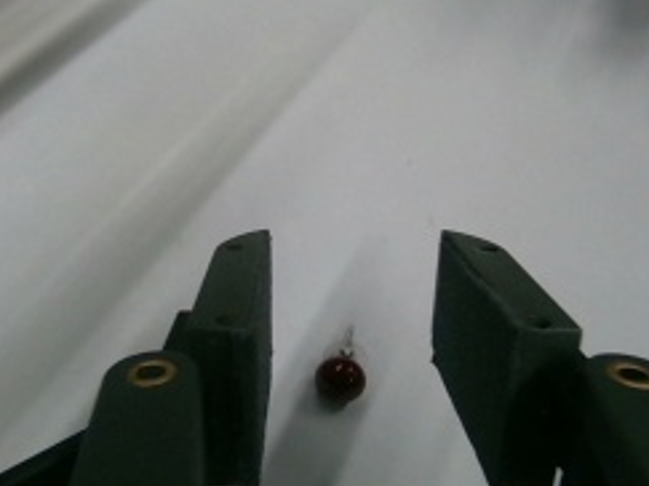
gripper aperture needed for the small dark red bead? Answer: That'd be about 1.1 centimetres.
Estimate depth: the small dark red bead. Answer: The camera is 13.0 centimetres from the small dark red bead.
